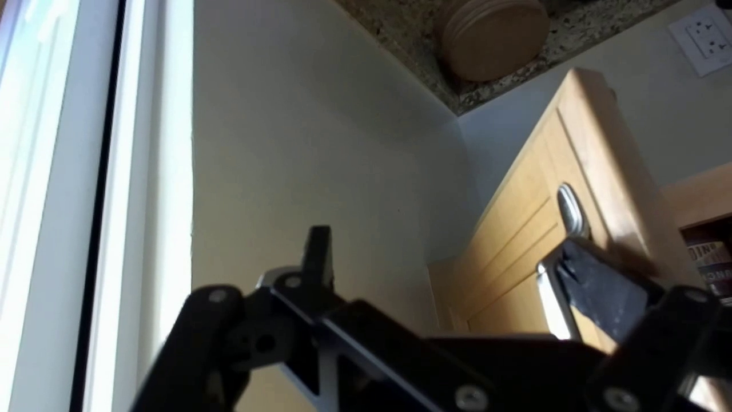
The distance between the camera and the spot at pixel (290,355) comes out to 0.116 metres.
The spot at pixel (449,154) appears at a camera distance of 0.765 metres.
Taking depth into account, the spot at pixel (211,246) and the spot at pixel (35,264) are 0.145 metres apart.
